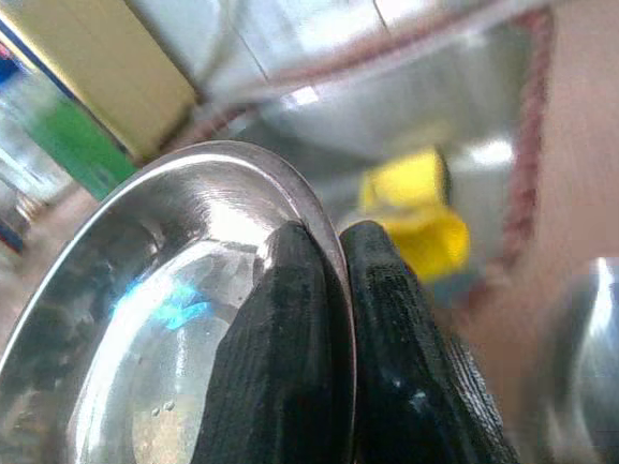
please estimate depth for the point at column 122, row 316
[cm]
around 18.1 cm
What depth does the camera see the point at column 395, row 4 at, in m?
around 0.453 m
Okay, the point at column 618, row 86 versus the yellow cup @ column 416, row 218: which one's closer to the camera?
the point at column 618, row 86
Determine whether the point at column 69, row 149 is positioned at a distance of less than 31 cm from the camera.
no
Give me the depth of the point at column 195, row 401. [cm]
around 14.7 cm
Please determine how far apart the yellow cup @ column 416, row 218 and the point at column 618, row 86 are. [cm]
around 14.9 cm
